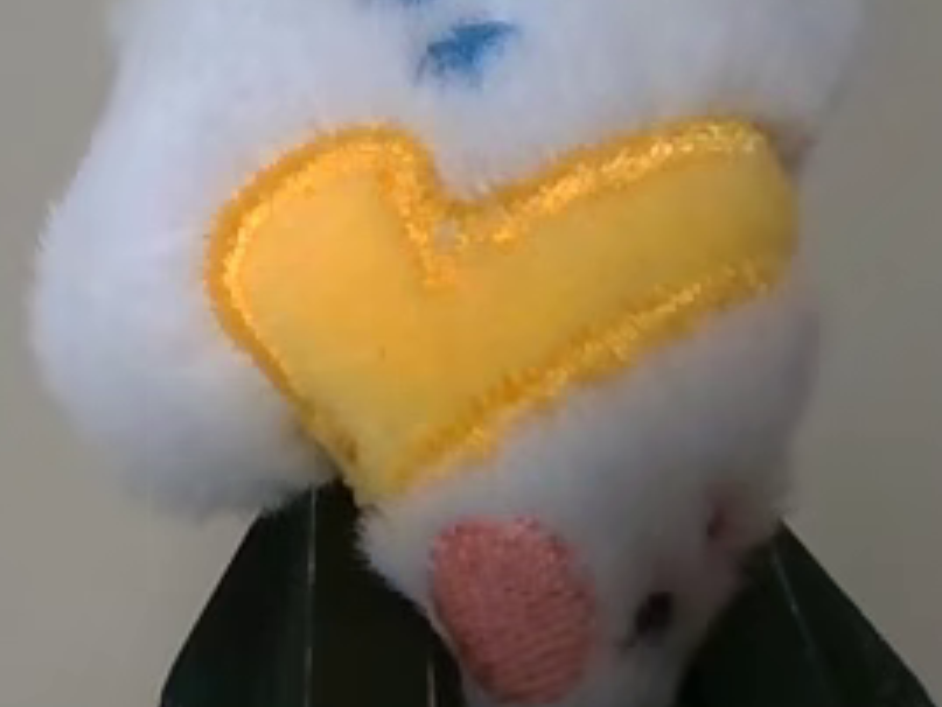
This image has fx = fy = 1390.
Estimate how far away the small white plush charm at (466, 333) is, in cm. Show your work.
True size ~ 4.2 cm
Edges: (65, 195), (790, 444)
Size in pixels = sqrt((790 - 65)**2 + (444 - 195)**2) = 767 px
Distance from the camera = focal length * true size / size in pixels = 1390 * 4.2 / 767 = 7.6 cm
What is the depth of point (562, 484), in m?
0.064
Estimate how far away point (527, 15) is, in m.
0.071
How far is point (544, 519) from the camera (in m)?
0.064
